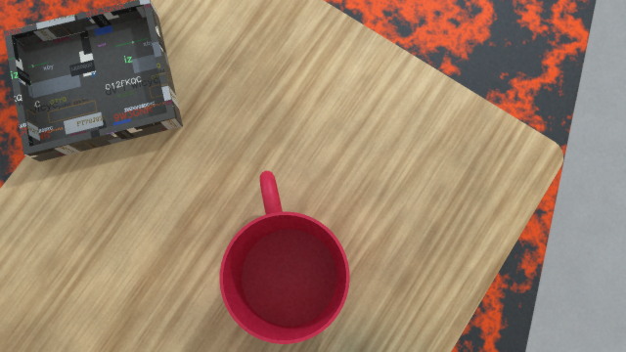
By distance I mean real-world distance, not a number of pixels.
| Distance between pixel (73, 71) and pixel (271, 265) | 21.7 cm |
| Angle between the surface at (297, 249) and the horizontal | 0° |
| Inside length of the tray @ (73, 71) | 10.2 cm |
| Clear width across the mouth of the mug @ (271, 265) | 7.6 cm |
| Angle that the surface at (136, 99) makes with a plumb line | 90° |
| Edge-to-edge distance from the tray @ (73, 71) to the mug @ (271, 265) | 8.1 cm |
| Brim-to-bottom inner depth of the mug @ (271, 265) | 6.6 cm |
